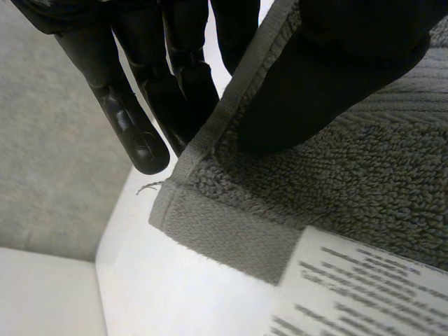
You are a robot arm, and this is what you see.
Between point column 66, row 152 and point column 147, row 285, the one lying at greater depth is point column 66, row 152.
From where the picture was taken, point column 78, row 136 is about 22 inches away.
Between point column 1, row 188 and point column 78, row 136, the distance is 7 inches.
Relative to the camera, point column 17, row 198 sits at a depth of 21 inches.
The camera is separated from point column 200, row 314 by 10 inches.
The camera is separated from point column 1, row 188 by 21 inches.
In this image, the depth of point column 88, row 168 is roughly 23 inches.
